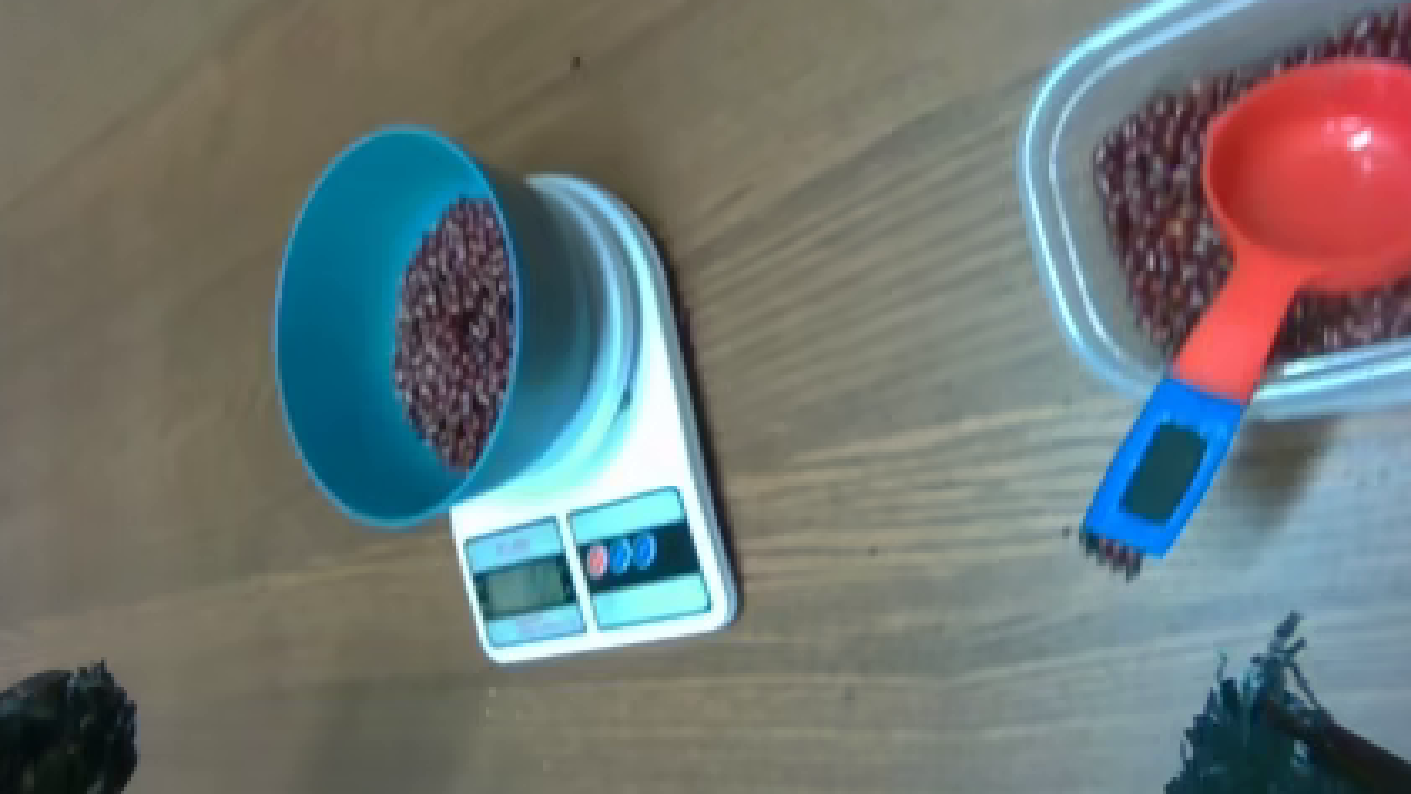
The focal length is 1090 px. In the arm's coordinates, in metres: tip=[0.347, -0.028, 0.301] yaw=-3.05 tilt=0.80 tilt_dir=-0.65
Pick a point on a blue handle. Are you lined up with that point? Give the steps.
Blue handle: pixel (1171, 453)
Spot straight below the gripper: (1267, 510)
Offset right in the image ≈ -0.007 m
Offset up in the image ≈ 0.020 m
Image right, in the arm's axes = (cos(yaw), sin(yaw)) = (cos(-3.05), sin(-3.05)) = (-0.996, -0.091)
Image up, in the arm's axes = (-sin(yaw), cos(yaw)) = (0.091, -0.996)
Move = offset right × image right + offset up × image up = -0.007 × (-0.996, -0.091) + 0.020 × (0.091, -0.996) = (0.009, -0.019) m
Target = tip + move = (0.347, -0.028) + (0.009, -0.019) = (0.356, -0.047) m
Distance to move = √(0.009² + (-0.019)²) = 0.021 m
Lined up (within 0.02 m)? 0.021 ≥ 0.02, so no
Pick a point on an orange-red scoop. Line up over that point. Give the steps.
Orange-red scoop: pixel (1342, 149)
Spot straight below the gripper: (1267, 510)
Offset right in the image ≈ 0.028 m
Offset up in the image ≈ 0.105 m
Image right, in the arm's axes = (cos(yaw), sin(yaw)) = (cos(-3.05), sin(-3.05)) = (-0.996, -0.091)
Image up, in the arm's axes = (-sin(yaw), cos(yaw)) = (0.091, -0.996)
Move = offset right × image right + offset up × image up = 0.028 × (-0.996, -0.091) + 0.105 × (0.091, -0.996) = (-0.018, -0.107) m
Target = tip + move = (0.347, -0.028) + (-0.018, -0.107) = (0.329, -0.135) m
Distance to move = √((-0.018)² + (-0.107)²) = 0.109 m
Lined up before moving (within 0.02 m)? 0.109 ≥ 0.02, so no
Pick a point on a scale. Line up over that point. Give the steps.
Scale: pixel (591, 537)
Spot straight below the gripper: (1267, 510)
Offset right in the image ≈ -0.270 m
Offset up in the image ≈ -0.026 m
Image right, in the arm's axes = (cos(yaw), sin(yaw)) = (cos(-3.05), sin(-3.05)) = (-0.996, -0.091)
Image up, in the arm's axes = (-sin(yaw), cos(yaw)) = (0.091, -0.996)
Move = offset right × image right + offset up × image up = -0.270 × (-0.996, -0.091) + (-0.026) × (0.091, -0.996) = (0.267, 0.050) m
Target = tip + move = (0.347, -0.028) + (0.267, 0.050) = (0.614, 0.022) m
Distance to move = √(0.267² + 0.050²) = 0.272 m
Lined up before moving (within 0.02 m)? 0.272 ≥ 0.02, so no
